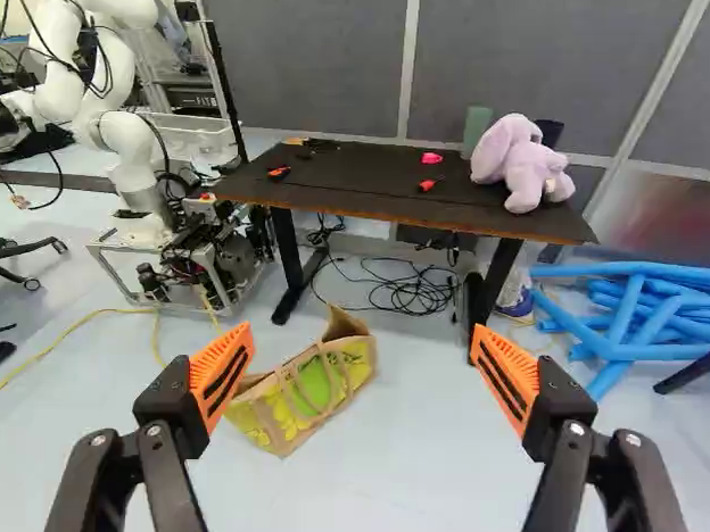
I'd like to know the distance between the spot at pixel (259, 335) and the spot at pixel (563, 290). (in inches)
59.5 in.

How far off is the spot at pixel (621, 169) from whoever took this picture? (in inches)
41.1 in.

Please report how much more distance separates the camera from the spot at pixel (445, 111) than from the spot at pixel (101, 134). (in inches)
11.5 in.

In this image, which is closer: the spot at pixel (259, 335) or the spot at pixel (472, 449)?
The spot at pixel (472, 449).

Tell me the distance from the viewpoint to the spot at pixel (348, 84). (in inches)
45.0 in.

